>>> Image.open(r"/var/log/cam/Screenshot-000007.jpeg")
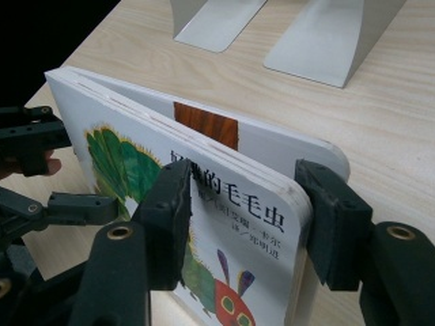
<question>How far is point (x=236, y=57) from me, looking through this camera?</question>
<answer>approx. 29.8cm</answer>
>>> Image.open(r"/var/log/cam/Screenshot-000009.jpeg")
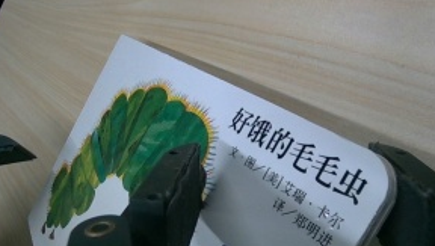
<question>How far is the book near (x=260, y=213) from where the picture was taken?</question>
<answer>approx. 8.9cm</answer>
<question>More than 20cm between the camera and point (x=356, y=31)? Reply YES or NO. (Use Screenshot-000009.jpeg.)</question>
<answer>NO</answer>
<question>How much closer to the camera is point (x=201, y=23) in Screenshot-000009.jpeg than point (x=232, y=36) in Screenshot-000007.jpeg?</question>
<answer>12.9cm</answer>
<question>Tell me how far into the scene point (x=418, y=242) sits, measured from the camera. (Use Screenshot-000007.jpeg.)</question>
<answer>approx. 6.4cm</answer>
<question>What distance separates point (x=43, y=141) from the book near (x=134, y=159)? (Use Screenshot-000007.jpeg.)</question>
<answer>approx. 11.9cm</answer>
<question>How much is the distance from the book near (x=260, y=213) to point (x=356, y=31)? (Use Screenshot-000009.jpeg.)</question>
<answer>approx. 8.4cm</answer>
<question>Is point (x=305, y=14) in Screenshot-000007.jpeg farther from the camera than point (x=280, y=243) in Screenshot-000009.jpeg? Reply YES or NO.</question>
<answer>YES</answer>
